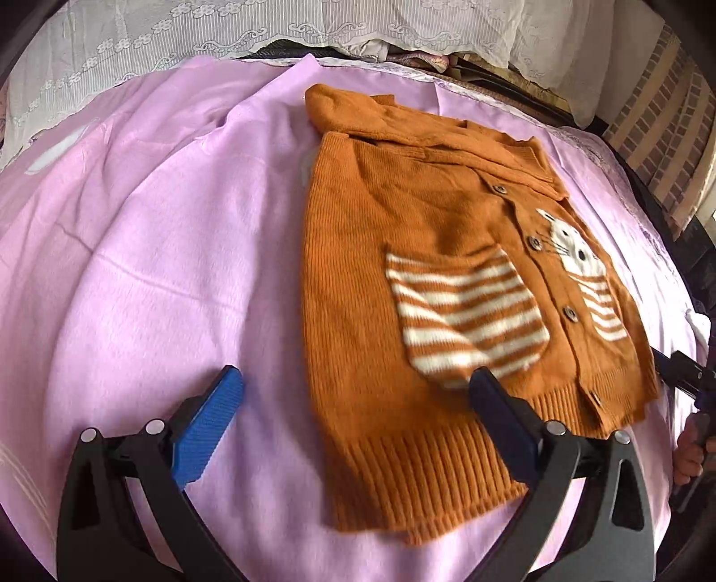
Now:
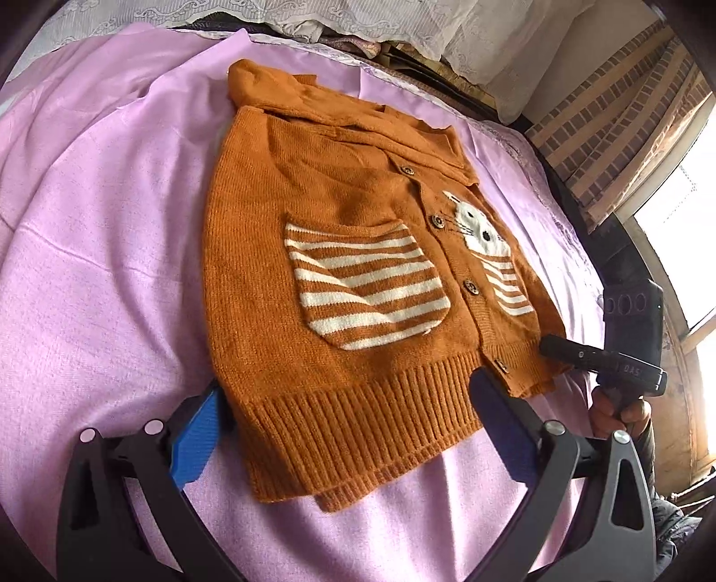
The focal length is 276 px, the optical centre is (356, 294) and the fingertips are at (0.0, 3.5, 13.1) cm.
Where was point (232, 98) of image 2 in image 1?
[314, 124]
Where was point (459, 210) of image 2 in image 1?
[554, 229]
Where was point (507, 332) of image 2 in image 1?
[603, 361]
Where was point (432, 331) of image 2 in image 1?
[530, 366]
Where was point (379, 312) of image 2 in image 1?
[478, 349]
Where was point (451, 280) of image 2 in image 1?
[550, 308]
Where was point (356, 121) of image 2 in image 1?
[443, 140]
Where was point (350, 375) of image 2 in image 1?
[448, 414]
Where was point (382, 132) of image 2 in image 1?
[470, 150]
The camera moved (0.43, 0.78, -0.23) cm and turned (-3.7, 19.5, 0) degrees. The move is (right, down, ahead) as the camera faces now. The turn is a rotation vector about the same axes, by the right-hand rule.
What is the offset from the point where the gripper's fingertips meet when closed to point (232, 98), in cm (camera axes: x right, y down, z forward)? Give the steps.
Same point in image 1: (314, 124)
Lens distortion: too large to triangulate
Depth ≈ 19.0 cm
Right of the camera ≈ -11.5 cm
Down from the camera ≈ -18.3 cm
Offset = (right, down, depth) - fingertips = (-11.5, -18.3, 19.0) - (0.0, 3.5, 13.1) = (-11.5, -21.8, 5.9) cm
Would the fingertips close on that exact spot? no
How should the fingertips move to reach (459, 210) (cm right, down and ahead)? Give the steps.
Same point in image 1: (554, 229)
Lens distortion: too large to triangulate
Depth ≈ 23.1 cm
Right of the camera ≈ 9.5 cm
Down from the camera ≈ -7.6 cm
Offset = (right, down, depth) - fingertips = (9.5, -7.6, 23.1) - (0.0, 3.5, 13.1) = (9.5, -11.1, 10.0) cm
Would the fingertips close on that exact spot? no
